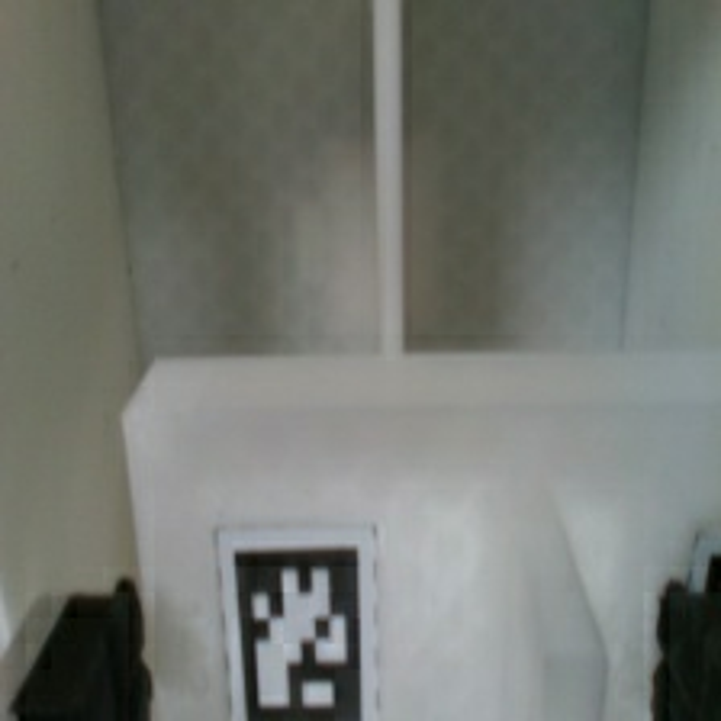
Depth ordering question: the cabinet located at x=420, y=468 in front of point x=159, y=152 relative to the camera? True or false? True.
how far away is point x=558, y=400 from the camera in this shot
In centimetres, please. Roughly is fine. 8 cm.
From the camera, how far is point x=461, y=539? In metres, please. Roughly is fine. 0.08 m.
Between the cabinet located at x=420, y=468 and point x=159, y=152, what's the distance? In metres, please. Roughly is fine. 0.08 m.
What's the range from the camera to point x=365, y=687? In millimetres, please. 86 mm.
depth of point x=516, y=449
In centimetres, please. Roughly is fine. 8 cm.
